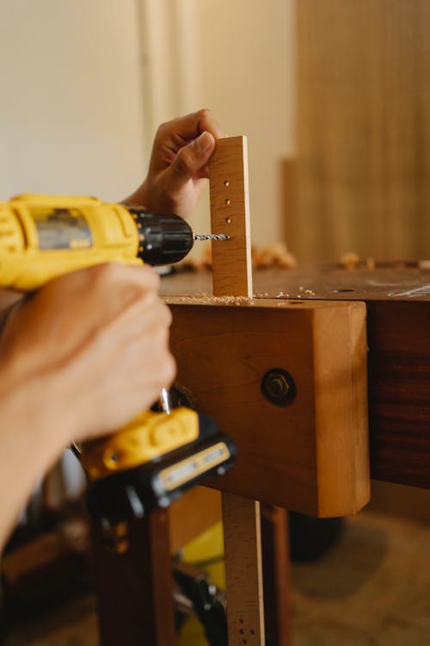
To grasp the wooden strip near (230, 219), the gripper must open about three centimetres.
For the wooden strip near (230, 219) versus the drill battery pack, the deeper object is the wooden strip.
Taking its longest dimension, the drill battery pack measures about eleven centimetres.
